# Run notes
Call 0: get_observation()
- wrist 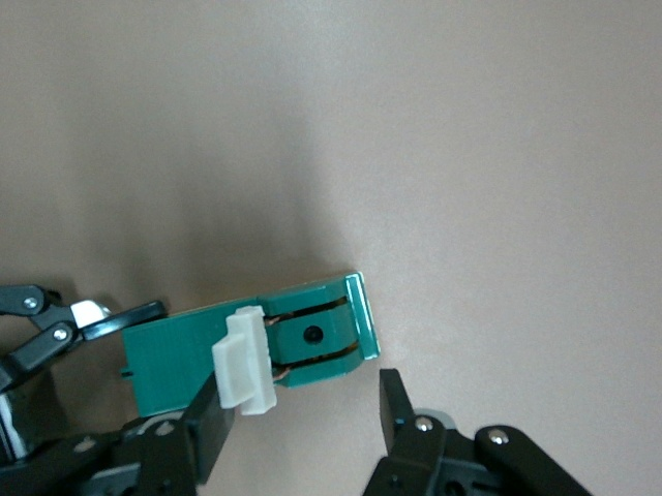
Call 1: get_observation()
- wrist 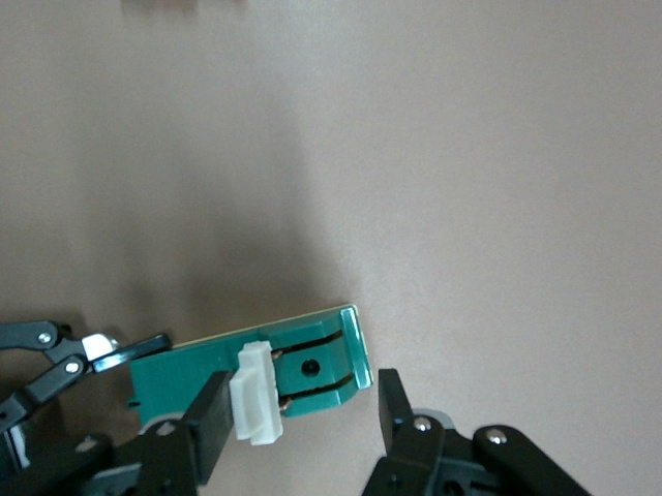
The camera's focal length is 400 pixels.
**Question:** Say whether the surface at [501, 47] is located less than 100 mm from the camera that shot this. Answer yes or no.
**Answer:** no

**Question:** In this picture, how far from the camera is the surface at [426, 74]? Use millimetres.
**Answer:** 247 mm

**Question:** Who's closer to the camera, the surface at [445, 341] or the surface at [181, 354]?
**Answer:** the surface at [181, 354]

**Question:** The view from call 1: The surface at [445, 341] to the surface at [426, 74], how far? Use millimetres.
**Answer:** 164 mm

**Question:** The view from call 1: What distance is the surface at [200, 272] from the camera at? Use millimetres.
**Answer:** 233 mm

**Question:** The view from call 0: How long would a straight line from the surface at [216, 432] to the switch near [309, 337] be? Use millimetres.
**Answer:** 60 mm

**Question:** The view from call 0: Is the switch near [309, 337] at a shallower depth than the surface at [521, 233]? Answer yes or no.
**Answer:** yes

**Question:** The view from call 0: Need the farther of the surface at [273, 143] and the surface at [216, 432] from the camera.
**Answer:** the surface at [273, 143]

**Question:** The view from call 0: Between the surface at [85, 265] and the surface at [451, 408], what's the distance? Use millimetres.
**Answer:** 218 mm

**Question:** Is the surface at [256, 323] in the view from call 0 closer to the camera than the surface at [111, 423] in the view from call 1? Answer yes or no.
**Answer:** yes

